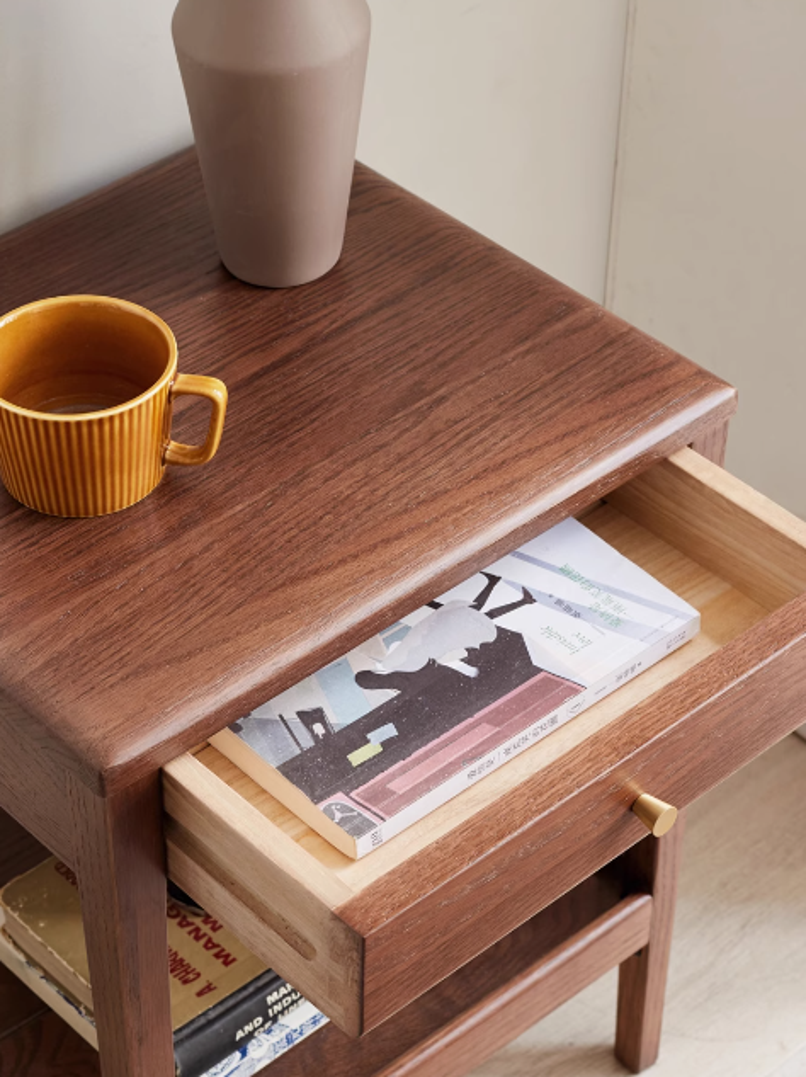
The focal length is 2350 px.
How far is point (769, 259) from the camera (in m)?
1.502
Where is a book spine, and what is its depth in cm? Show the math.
Pixel: (526, 739)
Opposite edges: (356, 851), (699, 623)
Span in pixels = √((699 − 356)² + (851 − 623)²) = 412 px
Actual span ≈ 18.0 cm
Distance from the camera = focal length × actual span / span in pixels = 2350 × 18.0 / 412 = 102.7 cm
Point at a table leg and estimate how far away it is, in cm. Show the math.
Pixel: (653, 955)
Opposite edges: (633, 1071), (681, 815)
Span in pixels = √((681 − 633)² + (1071 − 815)²) = 260 px
Actual span ≈ 15.2 cm
Distance from the camera = focal length × actual span / span in pixels = 2350 × 15.2 / 260 = 137.4 cm
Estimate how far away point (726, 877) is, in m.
1.563
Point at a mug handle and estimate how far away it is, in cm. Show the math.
Pixel: (215, 419)
Opposite edges: (189, 467), (204, 378)
Span in pixels = √((204 − 189)² + (467 − 378)²) = 90 px
Actual span ≈ 3.9 cm
Distance from the camera = focal length × actual span / span in pixels = 2350 × 3.9 / 90 = 101.8 cm
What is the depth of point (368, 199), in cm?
124.6
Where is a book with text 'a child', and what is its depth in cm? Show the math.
Pixel: (459, 686)
Opposite edges: (269, 792), (657, 581)
Span in pixels = √((657 − 269)² + (792 − 581)²) = 442 px
Actual span ≈ 19.7 cm
Distance from the camera = focal length × actual span / span in pixels = 2350 × 19.7 / 442 = 104.7 cm
